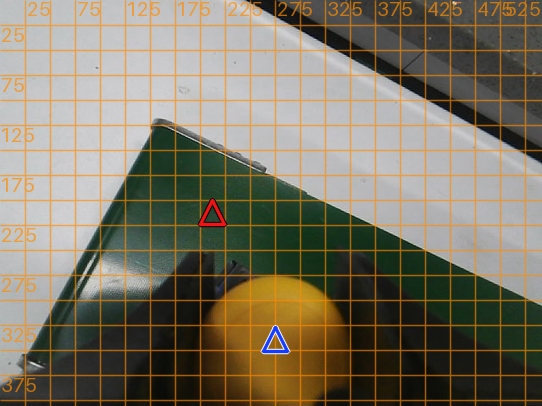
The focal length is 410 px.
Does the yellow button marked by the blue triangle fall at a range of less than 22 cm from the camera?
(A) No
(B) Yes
B
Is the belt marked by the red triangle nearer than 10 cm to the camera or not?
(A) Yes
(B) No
B
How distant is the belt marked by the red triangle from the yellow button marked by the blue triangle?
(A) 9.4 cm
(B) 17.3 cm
B
